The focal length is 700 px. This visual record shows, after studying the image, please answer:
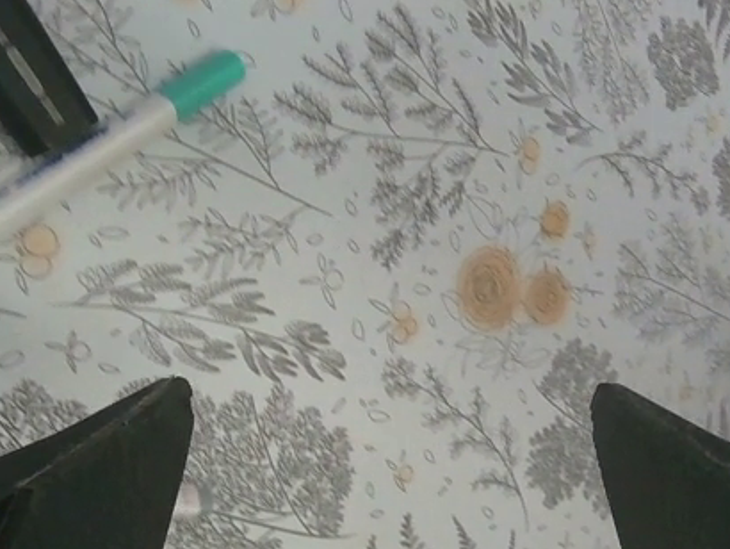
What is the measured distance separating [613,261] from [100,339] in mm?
267

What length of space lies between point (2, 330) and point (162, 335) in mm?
49

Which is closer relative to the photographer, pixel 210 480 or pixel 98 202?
pixel 98 202

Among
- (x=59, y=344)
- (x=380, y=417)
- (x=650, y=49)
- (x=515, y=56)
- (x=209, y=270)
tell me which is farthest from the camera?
(x=650, y=49)

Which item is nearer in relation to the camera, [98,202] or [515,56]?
[98,202]

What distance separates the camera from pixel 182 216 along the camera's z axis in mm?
244

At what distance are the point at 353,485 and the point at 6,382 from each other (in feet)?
0.456

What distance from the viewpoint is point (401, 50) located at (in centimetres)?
29.1

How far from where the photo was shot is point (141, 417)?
121mm

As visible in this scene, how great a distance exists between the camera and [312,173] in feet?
0.889

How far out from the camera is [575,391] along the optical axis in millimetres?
365

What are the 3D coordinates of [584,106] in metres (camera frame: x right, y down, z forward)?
(0.113, -0.086, 0.357)

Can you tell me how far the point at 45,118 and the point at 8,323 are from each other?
62mm

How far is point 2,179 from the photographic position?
8.39 inches

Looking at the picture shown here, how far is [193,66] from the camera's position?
9.59 inches

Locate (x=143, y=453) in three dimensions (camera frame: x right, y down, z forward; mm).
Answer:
(-38, 31, 121)

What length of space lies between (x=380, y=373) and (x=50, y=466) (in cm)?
20.4

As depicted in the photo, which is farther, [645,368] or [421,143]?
[645,368]

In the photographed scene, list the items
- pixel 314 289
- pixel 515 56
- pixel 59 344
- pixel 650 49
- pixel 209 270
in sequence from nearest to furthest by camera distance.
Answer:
pixel 59 344
pixel 209 270
pixel 314 289
pixel 515 56
pixel 650 49

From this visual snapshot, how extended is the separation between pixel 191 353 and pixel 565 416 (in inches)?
8.15

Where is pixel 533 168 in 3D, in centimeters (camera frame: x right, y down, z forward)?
(8.2, -5.1, 33.8)

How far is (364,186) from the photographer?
0.933 ft

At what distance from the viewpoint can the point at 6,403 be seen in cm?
21.6
